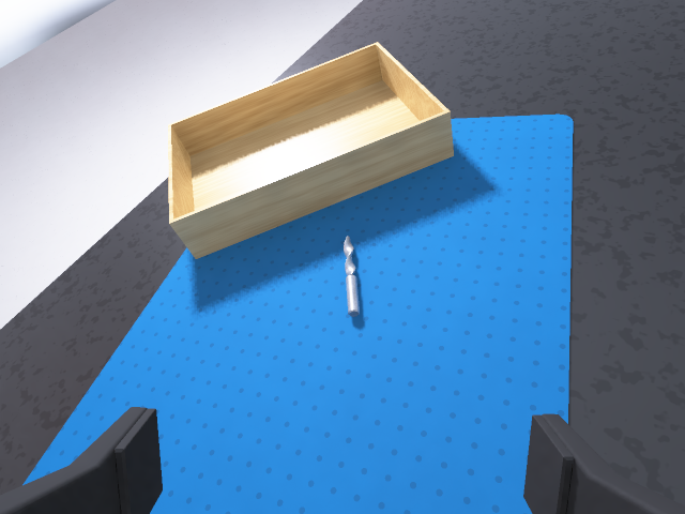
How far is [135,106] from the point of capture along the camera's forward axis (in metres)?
2.43

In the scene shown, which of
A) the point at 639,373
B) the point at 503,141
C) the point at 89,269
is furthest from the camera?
the point at 89,269

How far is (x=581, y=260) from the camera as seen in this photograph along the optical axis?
0.30 metres

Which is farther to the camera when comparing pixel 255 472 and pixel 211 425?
pixel 211 425

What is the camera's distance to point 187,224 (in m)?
0.37

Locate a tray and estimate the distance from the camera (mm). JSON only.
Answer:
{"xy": [298, 139], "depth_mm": 485}

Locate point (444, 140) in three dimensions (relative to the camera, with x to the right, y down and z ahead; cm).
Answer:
(9.0, -10.2, 39.0)

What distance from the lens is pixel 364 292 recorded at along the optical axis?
32.6cm

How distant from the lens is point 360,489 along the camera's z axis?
23.8 centimetres

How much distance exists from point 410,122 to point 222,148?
0.22 metres

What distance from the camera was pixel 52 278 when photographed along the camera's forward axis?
5.153ft

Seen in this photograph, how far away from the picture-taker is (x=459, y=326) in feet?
0.95

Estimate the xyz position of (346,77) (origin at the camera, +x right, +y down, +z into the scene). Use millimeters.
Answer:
(4, -207, 511)

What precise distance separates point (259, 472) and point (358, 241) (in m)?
0.18

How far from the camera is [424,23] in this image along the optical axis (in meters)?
0.61

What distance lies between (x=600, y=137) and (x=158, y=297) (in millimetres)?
398

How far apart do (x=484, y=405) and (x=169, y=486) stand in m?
0.19

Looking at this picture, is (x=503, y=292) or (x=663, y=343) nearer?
(x=663, y=343)
